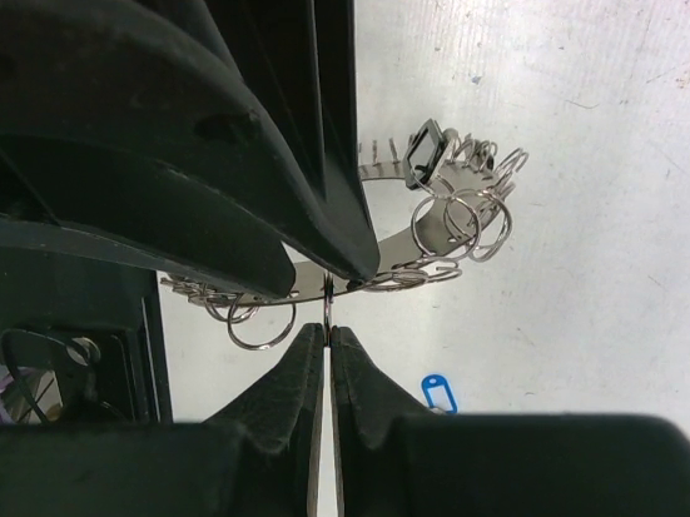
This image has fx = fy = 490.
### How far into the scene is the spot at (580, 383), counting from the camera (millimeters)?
405 mm

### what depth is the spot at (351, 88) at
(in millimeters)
117 mm

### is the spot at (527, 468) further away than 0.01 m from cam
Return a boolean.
true

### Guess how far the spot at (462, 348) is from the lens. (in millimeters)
399 mm

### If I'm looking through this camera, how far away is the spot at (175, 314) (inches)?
16.1 in

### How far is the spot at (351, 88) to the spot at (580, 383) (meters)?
0.375 m

